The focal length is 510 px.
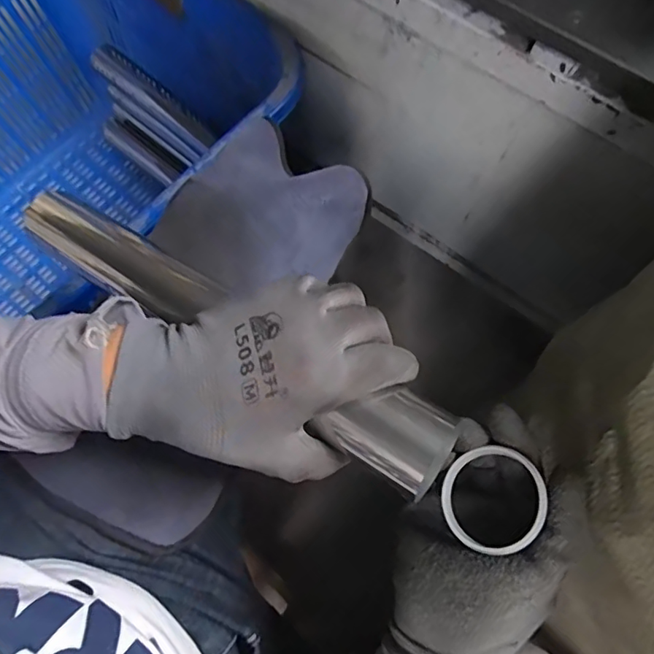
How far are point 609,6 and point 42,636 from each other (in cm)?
63.1

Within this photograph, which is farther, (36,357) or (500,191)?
(500,191)

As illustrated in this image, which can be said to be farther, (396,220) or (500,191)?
(396,220)

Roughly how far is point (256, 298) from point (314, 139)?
57.3 cm

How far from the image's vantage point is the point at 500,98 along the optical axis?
52.5 cm

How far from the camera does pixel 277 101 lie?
58.0cm

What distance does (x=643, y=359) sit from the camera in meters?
0.29

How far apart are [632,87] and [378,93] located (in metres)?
0.28

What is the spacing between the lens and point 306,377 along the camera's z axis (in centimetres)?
25.4

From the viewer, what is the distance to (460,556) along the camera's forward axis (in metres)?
0.29

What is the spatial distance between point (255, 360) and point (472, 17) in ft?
1.38

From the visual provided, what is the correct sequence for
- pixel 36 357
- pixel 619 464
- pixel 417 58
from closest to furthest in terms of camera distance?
1. pixel 36 357
2. pixel 619 464
3. pixel 417 58

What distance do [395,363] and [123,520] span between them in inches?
10.13

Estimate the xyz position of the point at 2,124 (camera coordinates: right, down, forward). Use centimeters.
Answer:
(-56.6, -35.4, 88.7)

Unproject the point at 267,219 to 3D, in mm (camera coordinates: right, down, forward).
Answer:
(-48, -87, 410)

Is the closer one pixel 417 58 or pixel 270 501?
pixel 417 58

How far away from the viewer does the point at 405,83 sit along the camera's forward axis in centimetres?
58.0

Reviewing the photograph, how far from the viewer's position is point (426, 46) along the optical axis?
0.53 m

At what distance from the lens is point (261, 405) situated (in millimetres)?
253

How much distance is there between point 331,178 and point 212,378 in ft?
0.85

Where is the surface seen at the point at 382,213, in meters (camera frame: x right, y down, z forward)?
(0.094, -0.191, 0.853)

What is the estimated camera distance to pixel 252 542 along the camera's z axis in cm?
84.1

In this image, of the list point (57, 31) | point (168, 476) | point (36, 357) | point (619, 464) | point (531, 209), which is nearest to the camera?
point (36, 357)
